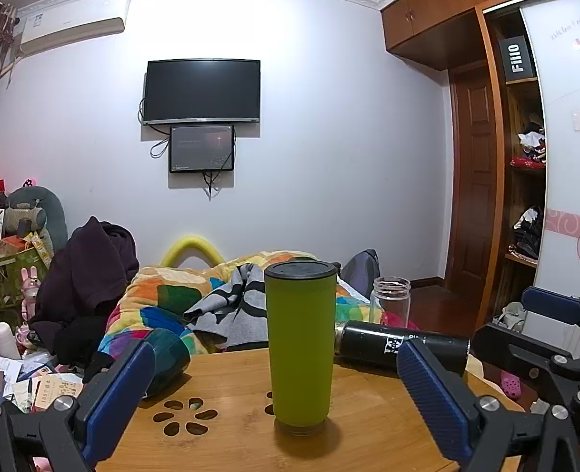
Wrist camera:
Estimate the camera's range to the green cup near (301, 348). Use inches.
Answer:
9.6 inches
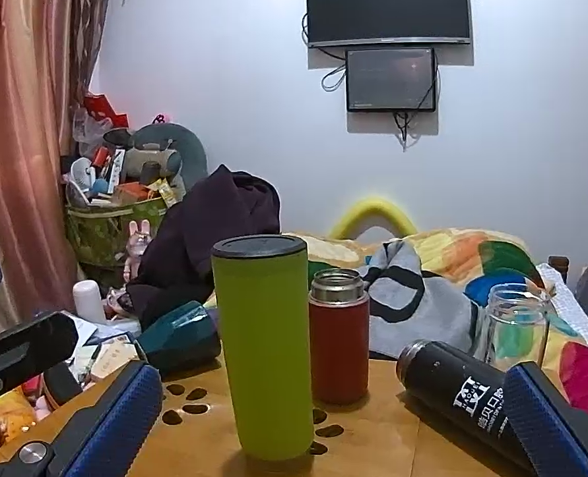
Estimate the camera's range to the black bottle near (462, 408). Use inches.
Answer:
11.6 inches
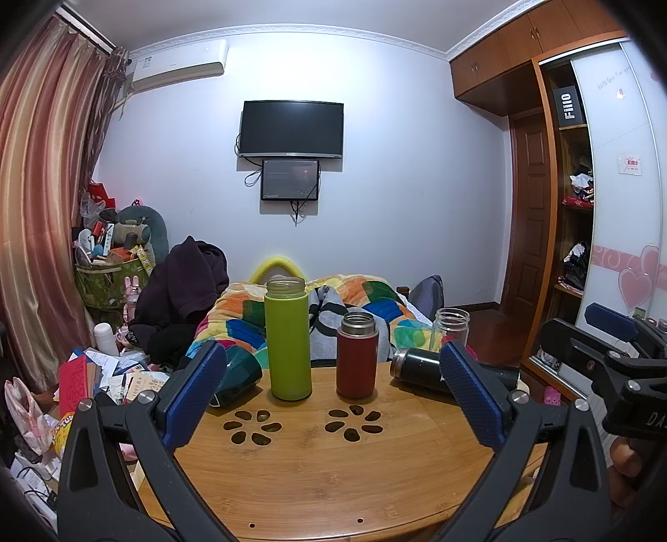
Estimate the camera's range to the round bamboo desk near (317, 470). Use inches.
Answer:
8.5 inches
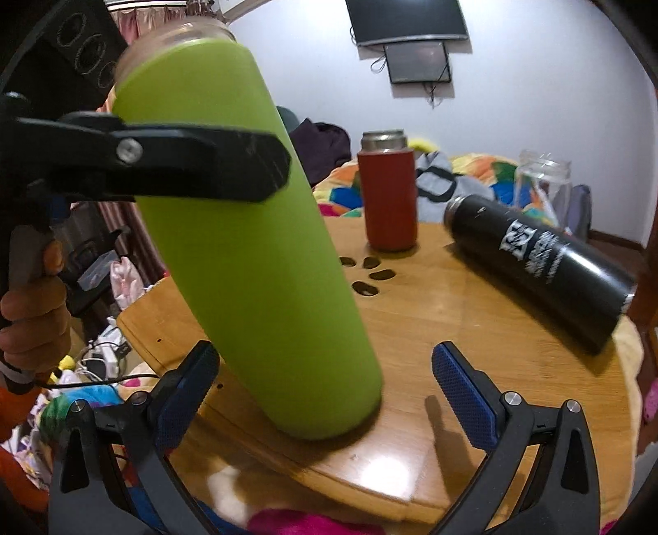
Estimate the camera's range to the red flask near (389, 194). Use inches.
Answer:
9.3 inches
